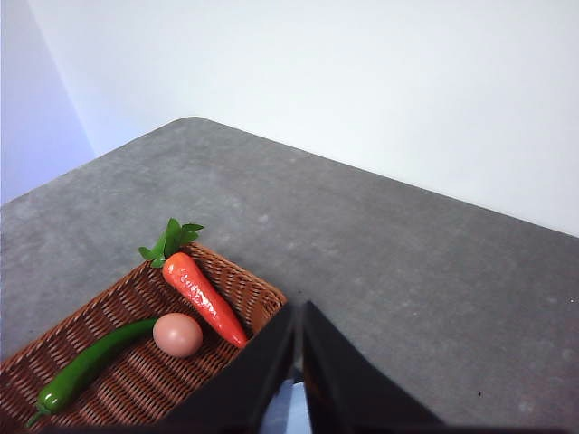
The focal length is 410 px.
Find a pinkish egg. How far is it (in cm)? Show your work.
Position in the image: (177, 334)
Edges: (153, 334), (202, 334)
Size in the image = 202 − 153 = 49 px
Physical size ≈ 5.1 cm
Distance from the camera = focal length × physical size ÷ size in the image = 410 × 5.1 ÷ 49 = 42.7 cm
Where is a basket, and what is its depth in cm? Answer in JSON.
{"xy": [137, 389], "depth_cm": 42.3}
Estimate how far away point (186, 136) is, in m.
0.93
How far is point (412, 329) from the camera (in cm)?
47.1
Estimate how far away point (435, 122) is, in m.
0.61
